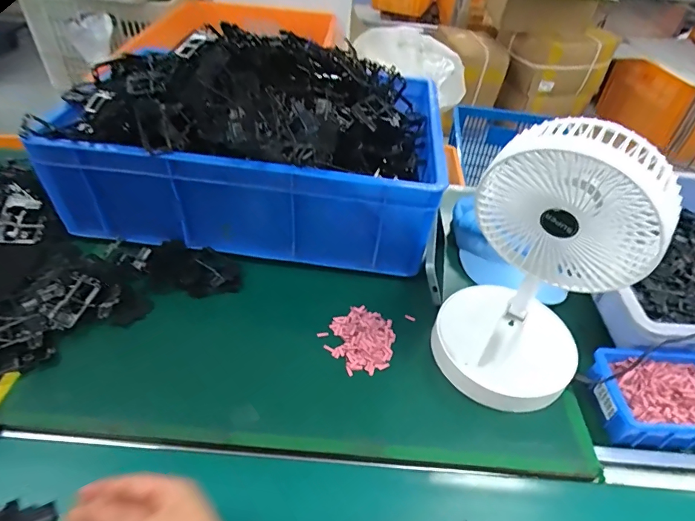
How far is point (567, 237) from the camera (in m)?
0.378
